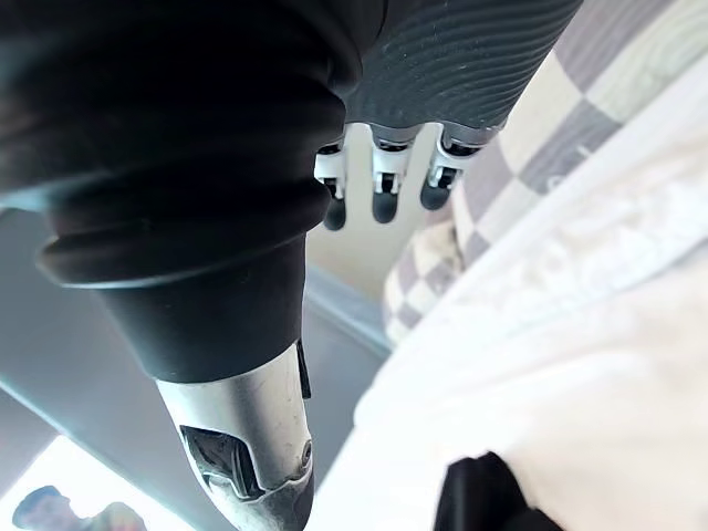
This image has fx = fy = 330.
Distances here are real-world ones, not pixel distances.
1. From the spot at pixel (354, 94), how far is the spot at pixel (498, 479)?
~26.5 centimeters
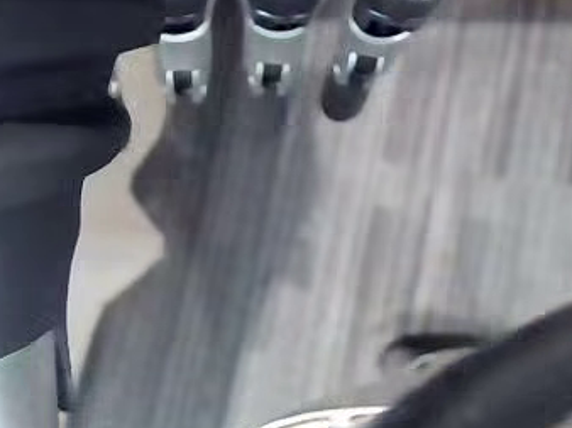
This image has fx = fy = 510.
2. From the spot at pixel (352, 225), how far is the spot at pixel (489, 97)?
~20.1 centimeters
